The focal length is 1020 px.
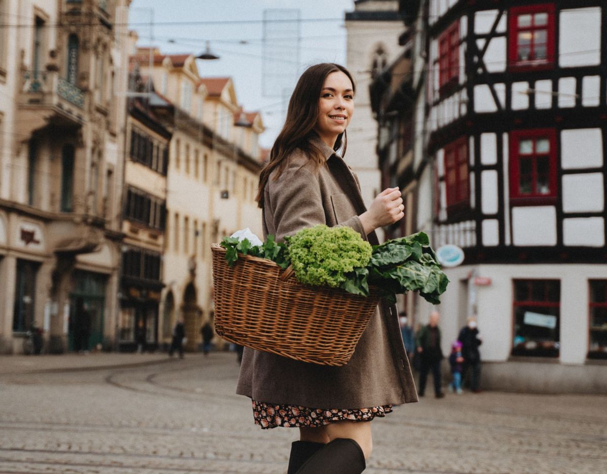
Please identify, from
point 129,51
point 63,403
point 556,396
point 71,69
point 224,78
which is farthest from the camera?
point 224,78

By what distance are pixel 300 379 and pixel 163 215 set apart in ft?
156

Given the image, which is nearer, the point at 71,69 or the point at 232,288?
the point at 232,288

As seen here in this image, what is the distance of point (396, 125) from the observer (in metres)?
38.9

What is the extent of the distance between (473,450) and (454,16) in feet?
58.4

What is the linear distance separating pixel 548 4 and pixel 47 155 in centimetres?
1869

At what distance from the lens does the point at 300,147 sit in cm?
356

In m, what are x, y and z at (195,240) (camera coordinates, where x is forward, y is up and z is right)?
(56.25, -0.19, -5.94)

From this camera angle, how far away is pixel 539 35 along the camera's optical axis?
23953 mm

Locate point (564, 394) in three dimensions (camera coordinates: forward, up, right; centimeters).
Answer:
(2305, -354, 587)

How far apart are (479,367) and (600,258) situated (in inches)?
147

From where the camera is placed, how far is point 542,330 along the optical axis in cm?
2383

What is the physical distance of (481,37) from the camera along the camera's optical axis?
24.6m

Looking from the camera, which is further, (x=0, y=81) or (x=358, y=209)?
(x=0, y=81)

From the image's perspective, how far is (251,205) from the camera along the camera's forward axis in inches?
2687

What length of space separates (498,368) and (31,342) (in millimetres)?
15974

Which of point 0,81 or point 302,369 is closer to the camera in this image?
point 302,369

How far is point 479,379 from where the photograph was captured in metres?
23.2

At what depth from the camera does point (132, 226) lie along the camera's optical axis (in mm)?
45438

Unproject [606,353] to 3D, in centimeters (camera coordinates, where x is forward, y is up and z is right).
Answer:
(2323, -265, 688)

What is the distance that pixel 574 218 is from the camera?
23344 mm

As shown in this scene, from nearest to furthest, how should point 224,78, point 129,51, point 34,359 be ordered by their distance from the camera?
point 34,359, point 129,51, point 224,78

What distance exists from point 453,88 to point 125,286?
74.7 ft
